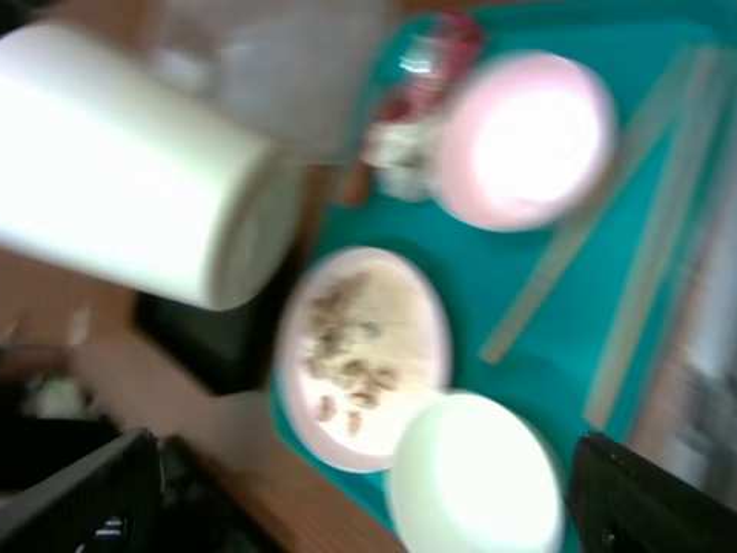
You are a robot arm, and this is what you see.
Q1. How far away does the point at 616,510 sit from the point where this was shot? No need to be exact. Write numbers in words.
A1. Eight centimetres.

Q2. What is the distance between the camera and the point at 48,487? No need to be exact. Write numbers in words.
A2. Seven centimetres.

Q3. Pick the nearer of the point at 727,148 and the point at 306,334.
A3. The point at 727,148.

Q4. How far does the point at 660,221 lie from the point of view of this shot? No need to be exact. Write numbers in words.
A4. Thirty centimetres.

